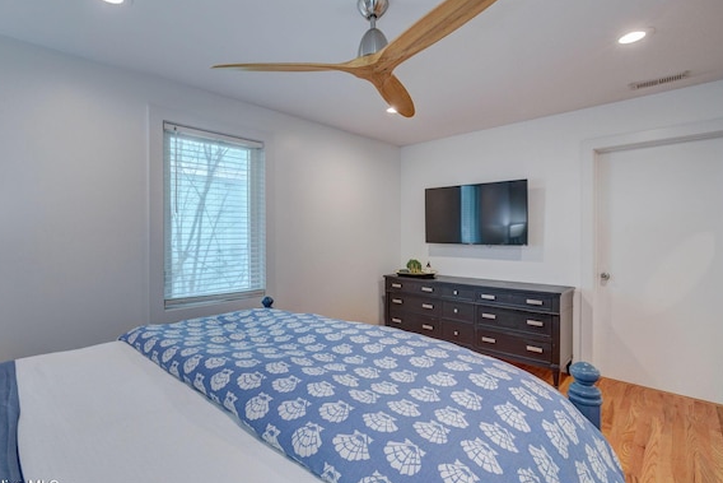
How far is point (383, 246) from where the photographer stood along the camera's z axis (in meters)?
4.26

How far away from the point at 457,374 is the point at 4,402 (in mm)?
1563

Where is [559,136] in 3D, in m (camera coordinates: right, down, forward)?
(1.90, -1.01, 3.33)

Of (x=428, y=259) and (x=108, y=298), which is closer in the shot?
(x=108, y=298)

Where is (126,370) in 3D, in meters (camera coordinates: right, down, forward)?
(-0.99, 0.54, 1.40)

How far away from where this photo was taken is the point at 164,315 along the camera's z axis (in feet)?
8.14

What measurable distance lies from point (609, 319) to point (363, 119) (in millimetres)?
2972

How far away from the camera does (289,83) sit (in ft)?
8.30

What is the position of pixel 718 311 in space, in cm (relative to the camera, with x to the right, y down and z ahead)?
(279, 55, 276)

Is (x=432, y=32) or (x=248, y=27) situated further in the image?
(x=248, y=27)

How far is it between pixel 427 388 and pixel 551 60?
7.48 ft

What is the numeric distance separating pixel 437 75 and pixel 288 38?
3.56 feet

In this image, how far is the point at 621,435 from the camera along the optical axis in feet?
7.57

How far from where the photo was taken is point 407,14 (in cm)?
177

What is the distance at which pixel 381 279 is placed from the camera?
4.24m

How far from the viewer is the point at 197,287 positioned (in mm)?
2671

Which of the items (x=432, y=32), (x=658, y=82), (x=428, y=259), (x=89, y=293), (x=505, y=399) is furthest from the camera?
(x=428, y=259)

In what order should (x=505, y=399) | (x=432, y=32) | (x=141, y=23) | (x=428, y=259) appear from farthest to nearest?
(x=428, y=259), (x=141, y=23), (x=432, y=32), (x=505, y=399)

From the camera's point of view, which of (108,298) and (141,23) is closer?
(141,23)

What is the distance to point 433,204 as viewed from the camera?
13.3 feet

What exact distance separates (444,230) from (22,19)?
369 cm

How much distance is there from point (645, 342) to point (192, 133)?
419cm

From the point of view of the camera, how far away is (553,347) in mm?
2922
